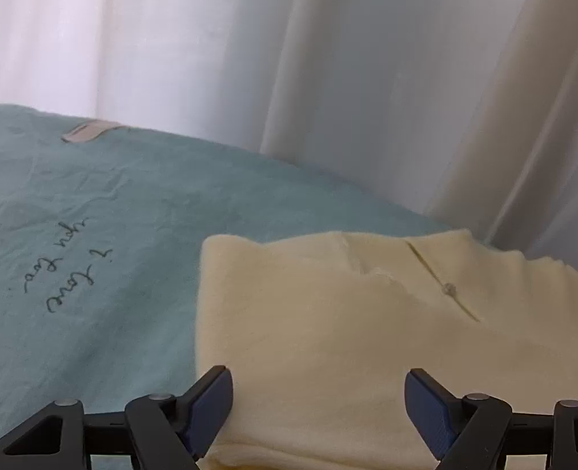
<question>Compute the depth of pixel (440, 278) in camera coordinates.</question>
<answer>27.8 cm</answer>
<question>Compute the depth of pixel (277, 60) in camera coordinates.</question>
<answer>37.0 cm</answer>
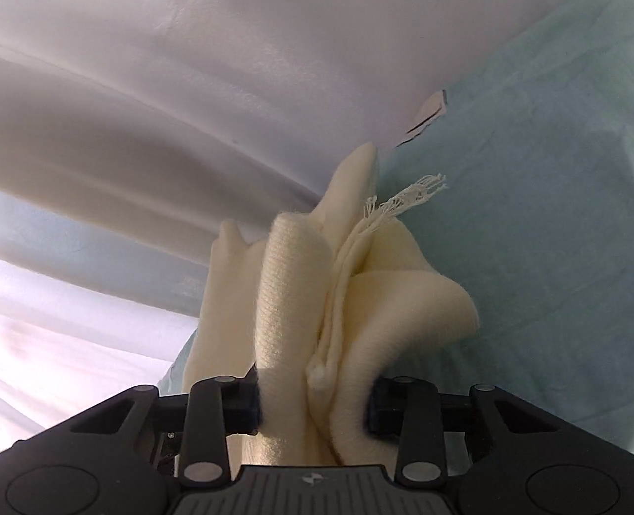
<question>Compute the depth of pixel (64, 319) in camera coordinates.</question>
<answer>57.6 cm</answer>
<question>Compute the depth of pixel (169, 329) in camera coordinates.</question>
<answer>62.8 cm</answer>
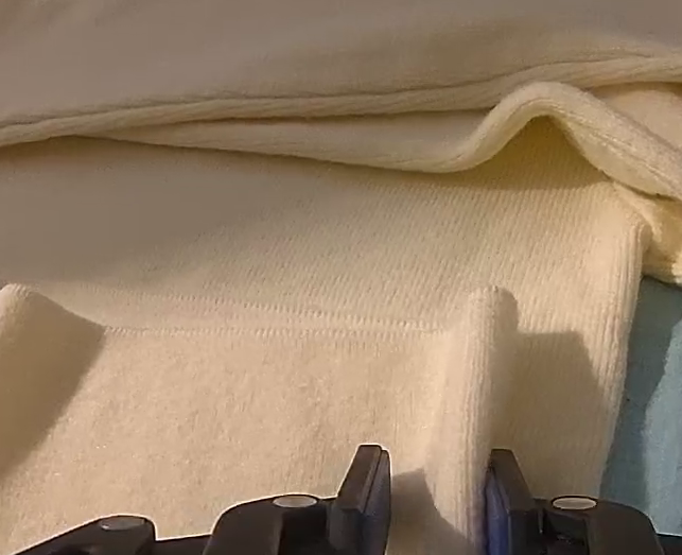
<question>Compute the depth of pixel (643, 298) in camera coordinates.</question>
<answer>19.1 cm</answer>
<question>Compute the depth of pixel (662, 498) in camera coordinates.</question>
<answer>15.5 cm</answer>
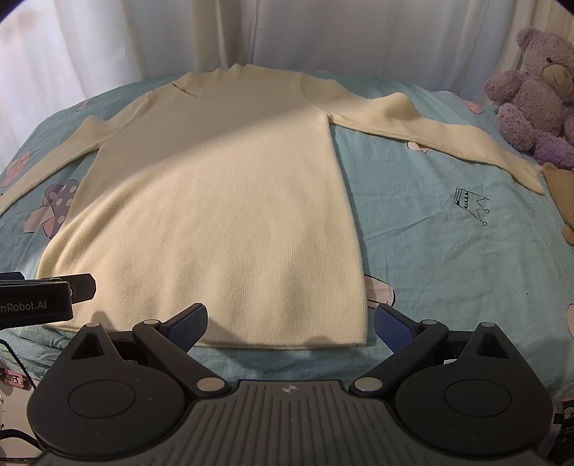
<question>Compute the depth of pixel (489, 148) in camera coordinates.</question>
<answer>33.7 cm</answer>
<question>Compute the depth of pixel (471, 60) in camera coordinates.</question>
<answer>48.1 cm</answer>
